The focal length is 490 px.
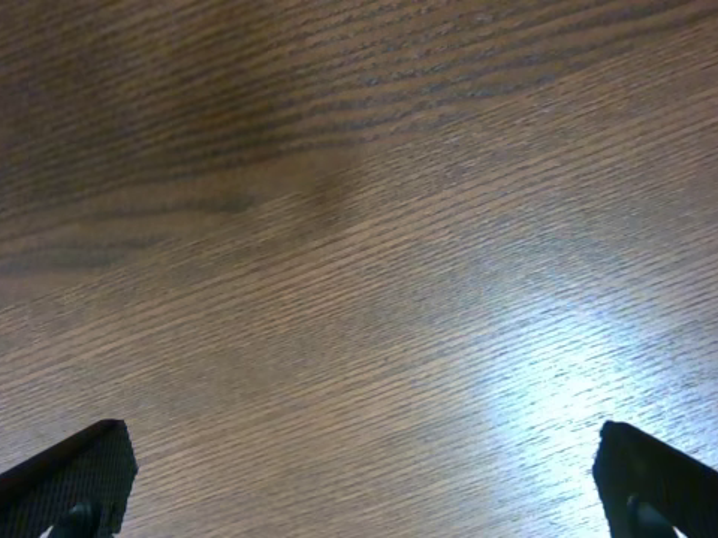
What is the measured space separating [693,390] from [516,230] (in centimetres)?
9.6

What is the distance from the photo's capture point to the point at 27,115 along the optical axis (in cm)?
15.9

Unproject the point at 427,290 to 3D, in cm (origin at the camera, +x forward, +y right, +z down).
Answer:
(17.5, 2.5, 0.8)

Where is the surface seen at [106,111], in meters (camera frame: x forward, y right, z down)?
(0.160, -0.084, -0.052)

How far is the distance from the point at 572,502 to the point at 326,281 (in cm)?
13.4

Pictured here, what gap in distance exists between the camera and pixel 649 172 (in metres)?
0.169

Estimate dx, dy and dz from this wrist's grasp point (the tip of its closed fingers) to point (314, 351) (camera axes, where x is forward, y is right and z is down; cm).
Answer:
(8.4, -1.6, -0.4)

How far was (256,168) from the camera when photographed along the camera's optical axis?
0.541 ft

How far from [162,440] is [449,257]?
12.8cm

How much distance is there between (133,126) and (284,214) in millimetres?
58

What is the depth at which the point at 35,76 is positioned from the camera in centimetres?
15.7

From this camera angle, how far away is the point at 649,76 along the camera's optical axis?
6.40 inches

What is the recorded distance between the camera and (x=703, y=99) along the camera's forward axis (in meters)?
0.165

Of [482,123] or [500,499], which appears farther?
[500,499]

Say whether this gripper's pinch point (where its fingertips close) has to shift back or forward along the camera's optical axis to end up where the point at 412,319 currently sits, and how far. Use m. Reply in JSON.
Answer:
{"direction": "forward", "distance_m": 0.082}

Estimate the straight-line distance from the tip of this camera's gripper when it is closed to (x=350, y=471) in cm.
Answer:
10.4

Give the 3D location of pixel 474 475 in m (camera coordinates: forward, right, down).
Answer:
(0.190, 0.046, 0.081)

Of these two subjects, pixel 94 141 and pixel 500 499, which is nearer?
pixel 94 141

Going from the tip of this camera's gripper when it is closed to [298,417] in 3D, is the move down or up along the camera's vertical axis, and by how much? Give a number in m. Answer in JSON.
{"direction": "down", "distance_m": 0.022}

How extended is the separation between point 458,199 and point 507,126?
0.029m

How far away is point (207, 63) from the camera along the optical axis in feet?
0.518

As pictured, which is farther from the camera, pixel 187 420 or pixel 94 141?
pixel 187 420

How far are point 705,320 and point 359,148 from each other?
144mm

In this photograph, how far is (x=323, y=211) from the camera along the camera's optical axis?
16.9 centimetres

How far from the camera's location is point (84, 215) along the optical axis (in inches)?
6.56
